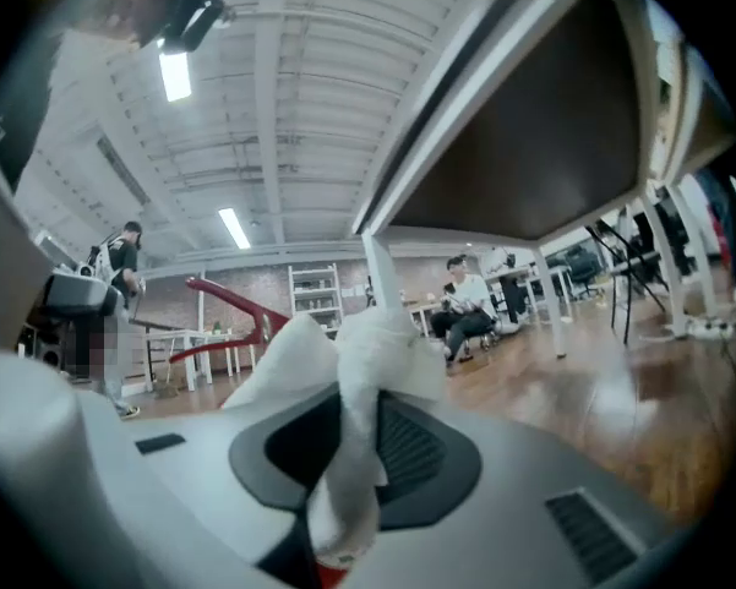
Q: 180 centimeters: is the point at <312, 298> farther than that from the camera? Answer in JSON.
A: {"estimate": true}
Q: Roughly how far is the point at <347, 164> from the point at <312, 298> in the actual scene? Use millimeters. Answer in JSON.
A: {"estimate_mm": 2730}
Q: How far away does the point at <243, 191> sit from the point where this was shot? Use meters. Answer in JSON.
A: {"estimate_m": 2.524}
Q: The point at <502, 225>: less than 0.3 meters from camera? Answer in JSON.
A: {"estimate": false}
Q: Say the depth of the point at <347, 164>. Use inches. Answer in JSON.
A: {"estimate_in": 101.5}
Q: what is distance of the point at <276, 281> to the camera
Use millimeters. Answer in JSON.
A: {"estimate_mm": 4056}
